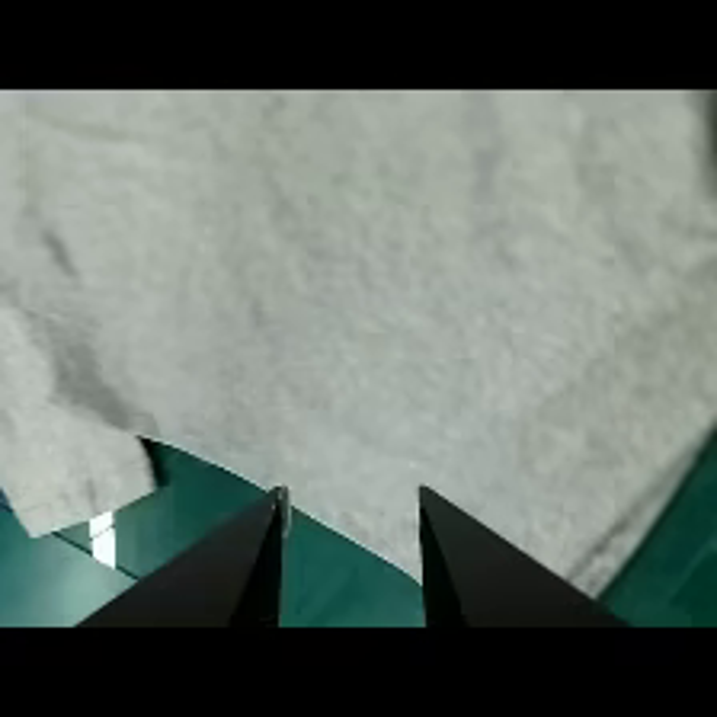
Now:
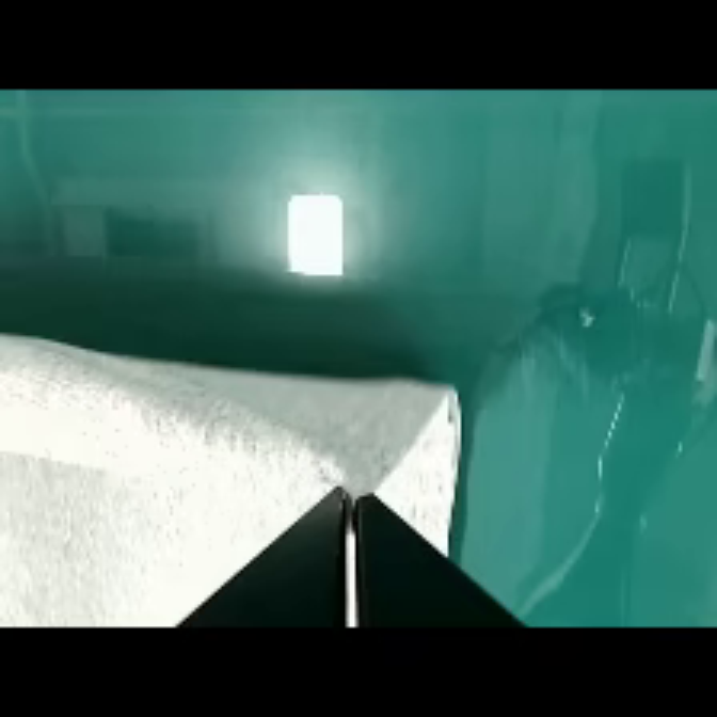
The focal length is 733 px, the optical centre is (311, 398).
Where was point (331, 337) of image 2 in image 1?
out of view
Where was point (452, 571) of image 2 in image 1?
on the gripper
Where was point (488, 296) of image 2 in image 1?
out of view
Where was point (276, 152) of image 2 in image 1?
out of view
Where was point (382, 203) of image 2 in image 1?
out of view
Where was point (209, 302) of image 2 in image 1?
out of view
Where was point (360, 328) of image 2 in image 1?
out of view
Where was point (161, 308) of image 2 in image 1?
out of view
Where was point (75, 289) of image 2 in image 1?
out of view
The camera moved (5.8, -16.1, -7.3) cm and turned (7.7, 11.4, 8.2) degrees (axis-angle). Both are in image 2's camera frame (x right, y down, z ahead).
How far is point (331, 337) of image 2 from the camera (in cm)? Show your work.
Match in image 1: out of view, so can't triangulate
Depth by eye ~ 28.1 cm
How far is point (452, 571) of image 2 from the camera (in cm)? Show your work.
Match in image 1: it moves with the camera, so can't triangulate
Depth by eye ~ 11.9 cm
